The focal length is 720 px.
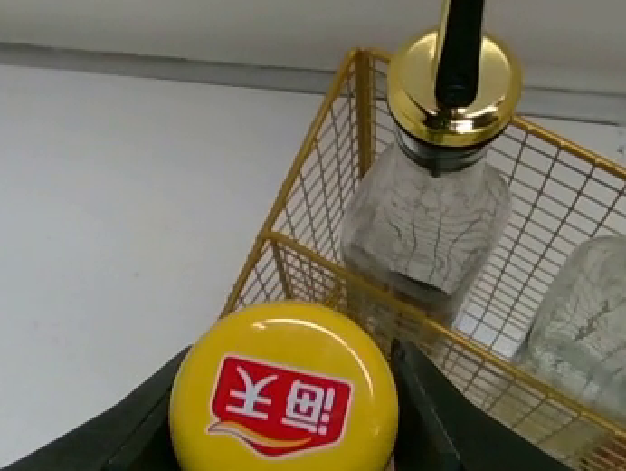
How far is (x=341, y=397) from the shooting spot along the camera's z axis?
3.90 inches

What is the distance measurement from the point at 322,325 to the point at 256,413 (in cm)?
1.6

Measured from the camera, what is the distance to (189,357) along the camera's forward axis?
10.4 centimetres

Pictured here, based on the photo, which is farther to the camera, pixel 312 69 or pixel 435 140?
pixel 312 69

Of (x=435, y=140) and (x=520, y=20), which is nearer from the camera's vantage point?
(x=435, y=140)

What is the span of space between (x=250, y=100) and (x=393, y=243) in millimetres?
328

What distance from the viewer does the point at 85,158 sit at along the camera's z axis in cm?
54.5

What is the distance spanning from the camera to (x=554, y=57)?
1.693 feet

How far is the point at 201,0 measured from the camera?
20.51 inches

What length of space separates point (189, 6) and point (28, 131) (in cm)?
15.9

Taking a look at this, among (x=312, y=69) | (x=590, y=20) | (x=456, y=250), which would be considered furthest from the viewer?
(x=312, y=69)

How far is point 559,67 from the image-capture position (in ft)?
1.72

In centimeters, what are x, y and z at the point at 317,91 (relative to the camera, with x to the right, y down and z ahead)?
(0.4, -11.1, 55.9)

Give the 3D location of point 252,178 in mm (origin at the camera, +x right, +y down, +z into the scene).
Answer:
(-44, -41, 525)

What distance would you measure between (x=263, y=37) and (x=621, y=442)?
402 mm

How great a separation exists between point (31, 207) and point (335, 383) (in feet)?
1.58

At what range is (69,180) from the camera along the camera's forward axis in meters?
0.54

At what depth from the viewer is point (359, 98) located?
298 millimetres

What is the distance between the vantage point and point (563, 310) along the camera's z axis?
0.23 m

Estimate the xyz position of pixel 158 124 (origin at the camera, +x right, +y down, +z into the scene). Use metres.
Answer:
(-0.118, -0.084, 0.552)

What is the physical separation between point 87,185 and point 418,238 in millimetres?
356

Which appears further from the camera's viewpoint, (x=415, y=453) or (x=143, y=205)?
(x=143, y=205)

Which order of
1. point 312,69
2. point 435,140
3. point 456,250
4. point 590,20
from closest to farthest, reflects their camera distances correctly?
point 435,140 → point 456,250 → point 590,20 → point 312,69
